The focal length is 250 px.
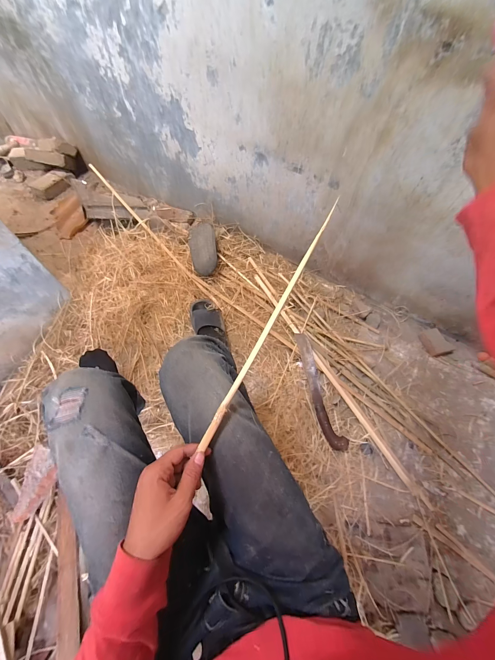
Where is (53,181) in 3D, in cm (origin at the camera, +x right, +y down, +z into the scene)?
(-102.4, -78.1, 133.0)

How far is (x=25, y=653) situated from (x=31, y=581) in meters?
0.129

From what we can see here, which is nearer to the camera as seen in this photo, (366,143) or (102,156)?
(366,143)

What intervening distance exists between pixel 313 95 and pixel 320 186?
239 mm

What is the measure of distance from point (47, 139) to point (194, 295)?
130.3cm

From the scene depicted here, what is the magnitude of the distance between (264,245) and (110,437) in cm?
103.6

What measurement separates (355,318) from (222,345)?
755mm

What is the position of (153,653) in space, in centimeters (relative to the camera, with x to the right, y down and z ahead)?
(-11.0, 37.7, 29.4)

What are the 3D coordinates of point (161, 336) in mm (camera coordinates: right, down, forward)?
(-330, 24, 966)

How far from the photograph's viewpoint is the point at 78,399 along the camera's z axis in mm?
350

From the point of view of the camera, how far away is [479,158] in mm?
309

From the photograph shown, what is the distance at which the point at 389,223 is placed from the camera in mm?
852

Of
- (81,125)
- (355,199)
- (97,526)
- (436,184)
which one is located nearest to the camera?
(97,526)

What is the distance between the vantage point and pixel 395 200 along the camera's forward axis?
78.5 cm

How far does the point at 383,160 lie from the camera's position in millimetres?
723

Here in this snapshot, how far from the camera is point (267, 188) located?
0.977 metres

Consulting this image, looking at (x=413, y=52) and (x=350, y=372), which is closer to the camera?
(x=413, y=52)

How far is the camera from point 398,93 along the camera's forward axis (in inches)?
24.04

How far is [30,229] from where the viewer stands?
1.232 metres

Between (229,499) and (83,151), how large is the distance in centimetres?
176.3

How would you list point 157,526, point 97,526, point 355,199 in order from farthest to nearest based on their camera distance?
point 355,199, point 97,526, point 157,526

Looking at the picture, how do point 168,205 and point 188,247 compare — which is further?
point 168,205

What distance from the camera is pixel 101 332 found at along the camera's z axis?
3.055 feet
